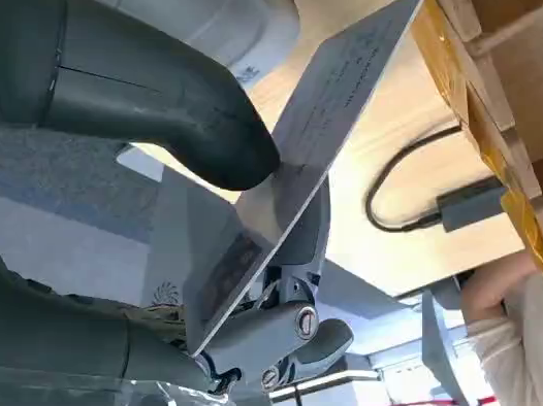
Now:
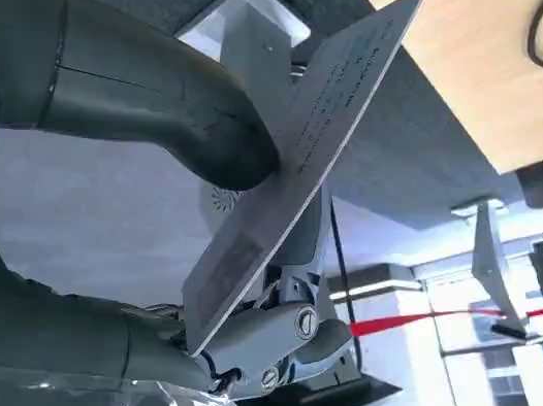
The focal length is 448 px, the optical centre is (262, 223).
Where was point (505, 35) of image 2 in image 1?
[348, 214]
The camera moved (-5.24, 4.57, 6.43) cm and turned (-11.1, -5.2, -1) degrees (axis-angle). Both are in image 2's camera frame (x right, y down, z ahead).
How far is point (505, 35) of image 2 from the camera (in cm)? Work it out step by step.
Match in image 1: (348, 214)
Lens distortion: small
Without the rotation = (348, 214) rotated by (11.1, 5.2, 1) degrees = (395, 126)
Shift in x = 395 − 505 = -110 px
Pixels from centre = 395 − 262 = 133 px
Depth = (focal length × move right − pixels from centre × move ahead) ÷ shift = (448 × (-5.24) − 133 × 6.43) ÷ (-110) = (-2347.52 − 855.19) ÷ (-110) = -3202.71 ÷ (-110) = 29.1 cm
